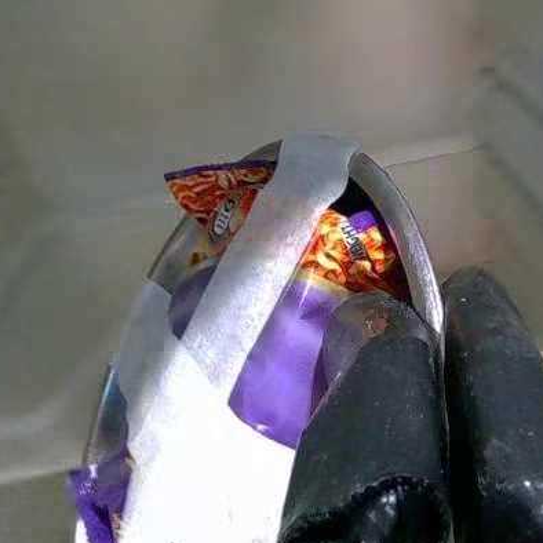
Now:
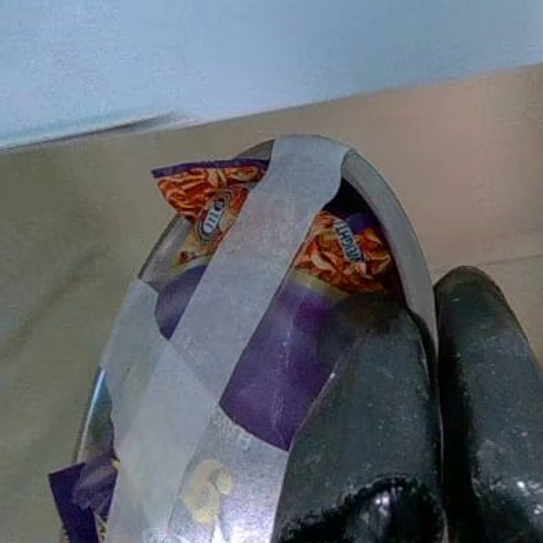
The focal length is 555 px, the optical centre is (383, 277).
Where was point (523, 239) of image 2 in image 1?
[437, 139]
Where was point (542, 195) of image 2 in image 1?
[453, 95]
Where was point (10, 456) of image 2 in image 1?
out of view
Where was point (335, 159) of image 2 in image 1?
moved
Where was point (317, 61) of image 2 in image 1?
out of view
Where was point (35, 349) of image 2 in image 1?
out of view
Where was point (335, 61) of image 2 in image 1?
out of view
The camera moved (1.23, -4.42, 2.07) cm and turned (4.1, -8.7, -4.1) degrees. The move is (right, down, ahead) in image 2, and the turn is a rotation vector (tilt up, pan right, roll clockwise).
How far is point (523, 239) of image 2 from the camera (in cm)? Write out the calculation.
Match in image 1: (437, 139)
Lens distortion: small
Without the rotation = (437, 139) rotated by (-4.1, 8.7, 4.1) degrees = (531, 185)
Parallax in y = 185 - 239 = -54 px
Pixels from centre = 185 - 277 = -92 px
Depth = (focal length × move down - pixels from centre × move ahead) / parallax = (555 × (-4.42) - (-92) × 2.07) / (-54) = (-2453.1 - (-190.44)) / (-54) = -2262.66 / (-54) = 41.9 cm
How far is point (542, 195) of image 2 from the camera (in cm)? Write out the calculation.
Match in image 1: (453, 95)
Lens distortion: small
Without the rotation = (453, 95) rotated by (-4.1, 8.7, 4.1) degrees = (550, 141)
Parallax in y = 141 - 195 = -54 px
Pixels from centre = 141 - 277 = -136 px
Depth = (focal length × move down - pixels from centre × move ahead) / parallax = (555 × (-4.42) - (-136) × 2.07) / (-54) = (-2453.1 - (-281.52)) / (-54) = -2171.58 / (-54) = 40.2 cm
